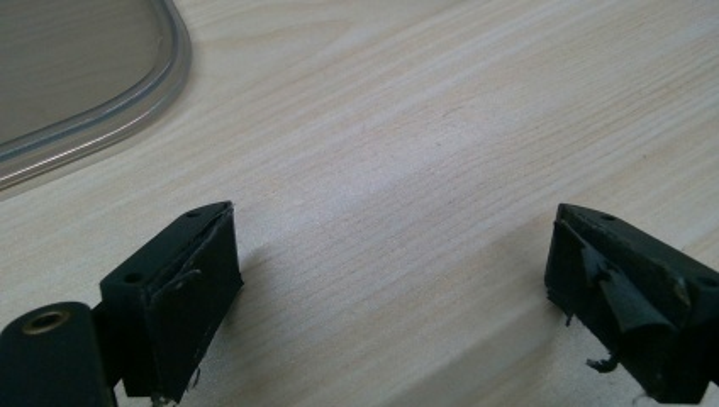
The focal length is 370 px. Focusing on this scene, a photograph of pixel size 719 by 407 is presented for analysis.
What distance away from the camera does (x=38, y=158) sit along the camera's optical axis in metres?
0.120

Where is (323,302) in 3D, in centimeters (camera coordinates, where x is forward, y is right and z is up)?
(10.0, -1.0, -2.7)

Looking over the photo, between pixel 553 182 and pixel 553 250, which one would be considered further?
pixel 553 182

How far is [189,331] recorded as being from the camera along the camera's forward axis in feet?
0.230

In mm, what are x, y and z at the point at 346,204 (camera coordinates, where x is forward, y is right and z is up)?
(113, -4, 0)

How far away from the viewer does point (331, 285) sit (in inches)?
4.02

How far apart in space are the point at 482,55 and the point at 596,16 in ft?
0.181

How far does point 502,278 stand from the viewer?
0.335 ft

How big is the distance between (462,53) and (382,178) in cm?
6.5

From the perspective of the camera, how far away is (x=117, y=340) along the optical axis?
0.199ft

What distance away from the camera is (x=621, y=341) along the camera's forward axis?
6.4 centimetres

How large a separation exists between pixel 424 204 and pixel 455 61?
0.063m

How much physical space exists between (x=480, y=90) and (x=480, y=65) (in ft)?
0.043

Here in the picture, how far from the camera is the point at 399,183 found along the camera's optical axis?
11.6cm

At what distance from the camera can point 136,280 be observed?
0.204ft

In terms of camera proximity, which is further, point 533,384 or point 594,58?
point 594,58

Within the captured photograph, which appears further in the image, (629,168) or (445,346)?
(629,168)

